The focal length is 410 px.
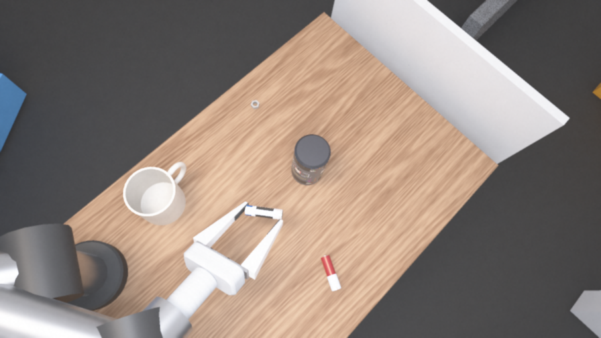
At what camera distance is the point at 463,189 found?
0.864 m

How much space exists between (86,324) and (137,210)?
0.271 meters

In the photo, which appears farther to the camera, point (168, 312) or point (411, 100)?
point (411, 100)

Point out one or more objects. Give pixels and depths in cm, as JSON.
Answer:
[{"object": "mug", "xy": [155, 194], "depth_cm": 80.9}, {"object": "battery", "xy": [263, 212], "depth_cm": 72.1}, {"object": "can", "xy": [310, 159], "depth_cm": 72.9}]

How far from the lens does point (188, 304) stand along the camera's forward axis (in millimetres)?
583

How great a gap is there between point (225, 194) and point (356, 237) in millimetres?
274

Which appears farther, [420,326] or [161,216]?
[420,326]

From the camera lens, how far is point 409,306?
4.578 feet

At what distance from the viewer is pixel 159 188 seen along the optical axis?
813 mm

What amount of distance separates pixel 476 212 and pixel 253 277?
1133 mm

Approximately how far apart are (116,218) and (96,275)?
0.137 metres

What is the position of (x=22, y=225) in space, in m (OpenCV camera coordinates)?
(-0.934, 0.190, 1.381)

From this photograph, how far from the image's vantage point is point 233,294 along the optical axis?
62.8cm

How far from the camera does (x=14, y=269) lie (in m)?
0.533

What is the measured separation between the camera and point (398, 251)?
815 mm

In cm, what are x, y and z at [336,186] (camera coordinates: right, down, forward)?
(7.4, 3.5, 84.6)

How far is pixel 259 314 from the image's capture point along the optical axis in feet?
2.497
